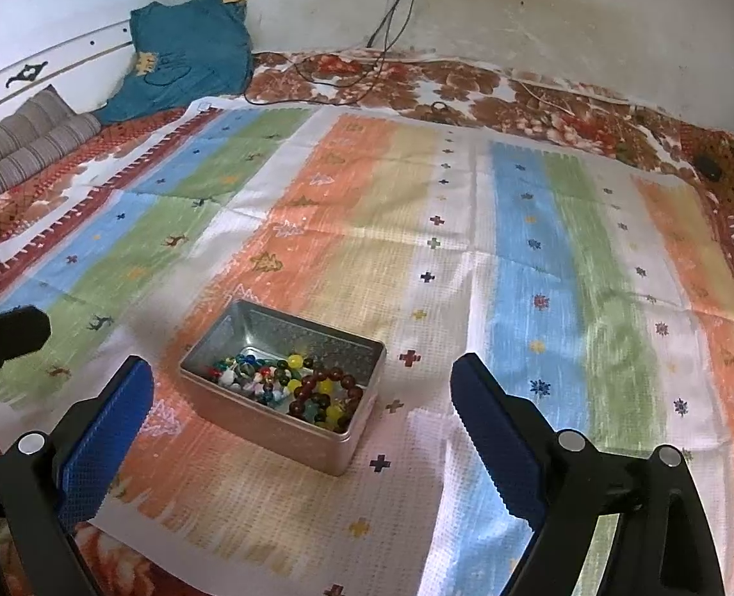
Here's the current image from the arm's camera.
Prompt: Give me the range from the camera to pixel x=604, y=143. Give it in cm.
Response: 75.5cm.

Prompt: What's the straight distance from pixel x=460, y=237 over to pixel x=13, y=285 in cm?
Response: 62.1cm.

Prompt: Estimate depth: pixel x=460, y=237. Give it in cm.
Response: 50.3cm.

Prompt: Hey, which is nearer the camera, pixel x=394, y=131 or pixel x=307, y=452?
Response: Pixel x=307, y=452.

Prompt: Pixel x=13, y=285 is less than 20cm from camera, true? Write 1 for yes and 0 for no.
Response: 0

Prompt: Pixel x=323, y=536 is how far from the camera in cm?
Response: 24.6cm.

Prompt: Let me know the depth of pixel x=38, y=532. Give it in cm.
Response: 4.0cm.

